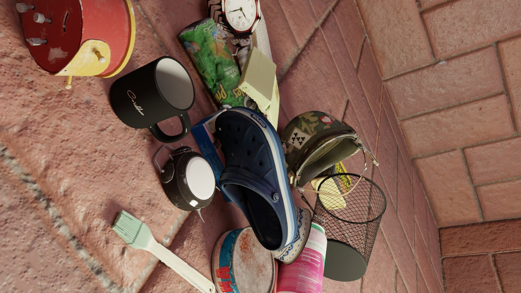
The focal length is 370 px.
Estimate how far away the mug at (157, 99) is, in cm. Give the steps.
Edge pixels: (163, 56), (163, 143)
Real size parallel to the image plane ≈ 12.2 cm
Apparent size = 143 - 56 = 87 px
Depth = focal length * real size / apparent size = 370 * 12.2 / 87 = 51.9 cm
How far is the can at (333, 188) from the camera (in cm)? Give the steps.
Edge pixels: (323, 172), (346, 206)
Real size parallel to the image plane ≈ 11.8 cm
Apparent size = sqrt((346 - 323)^2 + (206 - 172)^2) = 41 px
Depth = focal length * real size / apparent size = 370 * 11.8 / 41 = 106.5 cm
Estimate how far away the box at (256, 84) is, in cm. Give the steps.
Edge pixels: (253, 47), (275, 130)
Real size parallel to the image plane ≈ 16.9 cm
Apparent size = sqrt((275 - 253)^2 + (130 - 47)^2) = 86 px
Depth = focal length * real size / apparent size = 370 * 16.9 / 86 = 72.7 cm
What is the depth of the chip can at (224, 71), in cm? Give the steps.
Edge pixels: (205, 18), (257, 112)
Real size parallel to the image plane ≈ 20.3 cm
Apparent size = sqrt((257 - 205)^2 + (112 - 18)^2) = 107 px
Depth = focal length * real size / apparent size = 370 * 20.3 / 107 = 70.2 cm
